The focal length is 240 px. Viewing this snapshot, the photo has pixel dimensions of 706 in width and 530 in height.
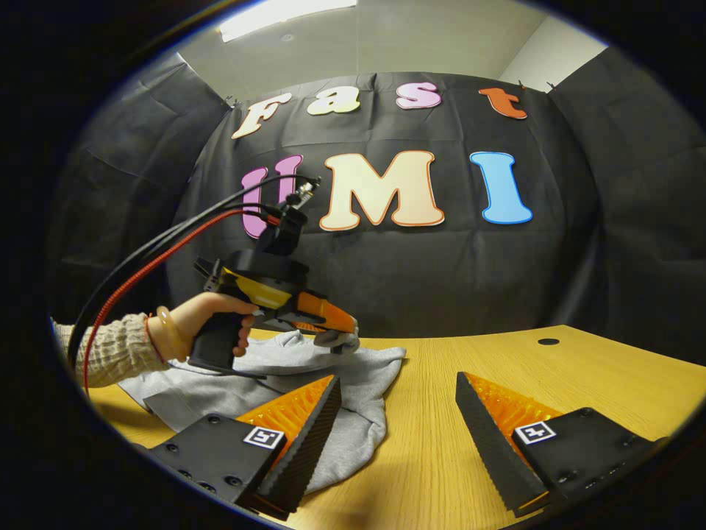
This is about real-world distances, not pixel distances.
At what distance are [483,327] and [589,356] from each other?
1.121 ft

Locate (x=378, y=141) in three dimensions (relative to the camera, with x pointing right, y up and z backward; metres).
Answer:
(0.064, 0.471, -0.696)

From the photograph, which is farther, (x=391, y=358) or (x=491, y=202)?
(x=491, y=202)

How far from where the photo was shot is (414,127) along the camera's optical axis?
669mm

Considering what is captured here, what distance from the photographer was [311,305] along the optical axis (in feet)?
0.838

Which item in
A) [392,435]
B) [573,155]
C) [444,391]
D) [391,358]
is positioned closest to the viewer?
[392,435]

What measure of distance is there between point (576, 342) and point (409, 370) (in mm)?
380

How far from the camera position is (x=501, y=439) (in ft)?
0.169

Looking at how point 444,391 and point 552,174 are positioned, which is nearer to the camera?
point 444,391

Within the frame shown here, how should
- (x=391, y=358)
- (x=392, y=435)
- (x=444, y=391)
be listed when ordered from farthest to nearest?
(x=391, y=358) > (x=444, y=391) > (x=392, y=435)

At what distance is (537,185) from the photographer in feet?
1.758

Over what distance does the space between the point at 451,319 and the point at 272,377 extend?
485mm

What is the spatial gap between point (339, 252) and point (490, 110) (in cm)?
83.0

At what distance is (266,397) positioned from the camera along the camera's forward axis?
0.881 ft

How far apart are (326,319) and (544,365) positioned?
14.65 inches

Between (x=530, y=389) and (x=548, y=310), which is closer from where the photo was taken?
(x=530, y=389)

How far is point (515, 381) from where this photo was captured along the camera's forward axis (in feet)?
0.821

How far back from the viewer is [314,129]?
75.8cm

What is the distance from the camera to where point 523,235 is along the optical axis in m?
0.546

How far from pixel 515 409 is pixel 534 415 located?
11 mm

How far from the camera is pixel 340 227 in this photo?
2.282 feet

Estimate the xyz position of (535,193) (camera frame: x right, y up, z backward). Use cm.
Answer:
(54.5, 26.1, -53.8)

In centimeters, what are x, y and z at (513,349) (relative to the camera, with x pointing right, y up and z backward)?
(33.2, -20.6, -38.6)
